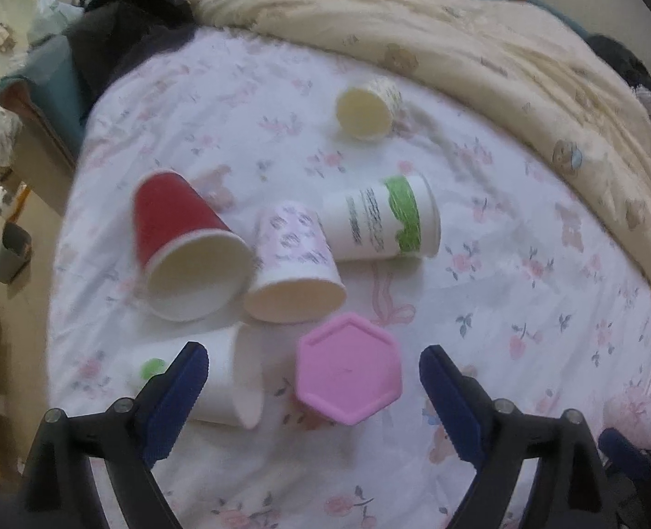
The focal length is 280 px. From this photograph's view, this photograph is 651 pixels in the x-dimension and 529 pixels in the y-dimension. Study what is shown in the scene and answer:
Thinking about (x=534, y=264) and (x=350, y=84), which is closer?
(x=534, y=264)

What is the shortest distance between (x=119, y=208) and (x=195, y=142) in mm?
125

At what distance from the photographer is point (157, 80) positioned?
37.0 centimetres

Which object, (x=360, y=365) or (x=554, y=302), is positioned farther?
(x=554, y=302)

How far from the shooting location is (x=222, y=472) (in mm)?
162

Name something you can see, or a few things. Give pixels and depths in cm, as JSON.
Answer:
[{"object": "pink hexagonal cup", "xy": [349, 371], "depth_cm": 12.1}, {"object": "green tree", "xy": [219, 384], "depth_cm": 13.9}, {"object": "floral bed sheet", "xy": [518, 306], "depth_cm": 22.5}]

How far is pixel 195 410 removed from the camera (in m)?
0.142

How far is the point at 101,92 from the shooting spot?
1.130ft

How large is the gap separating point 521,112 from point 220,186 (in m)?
0.399

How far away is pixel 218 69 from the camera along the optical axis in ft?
1.252

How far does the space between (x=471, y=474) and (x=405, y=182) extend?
0.779 ft

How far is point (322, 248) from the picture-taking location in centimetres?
19.1

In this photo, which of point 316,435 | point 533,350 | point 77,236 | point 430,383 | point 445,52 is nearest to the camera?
point 430,383

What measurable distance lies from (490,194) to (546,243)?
0.087 m

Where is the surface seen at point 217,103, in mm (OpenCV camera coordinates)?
(-151, -230, 336)

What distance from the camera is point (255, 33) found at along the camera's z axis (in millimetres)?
477

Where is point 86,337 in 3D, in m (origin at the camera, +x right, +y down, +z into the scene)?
(-0.224, 0.068, 0.189)

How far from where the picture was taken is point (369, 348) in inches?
4.95
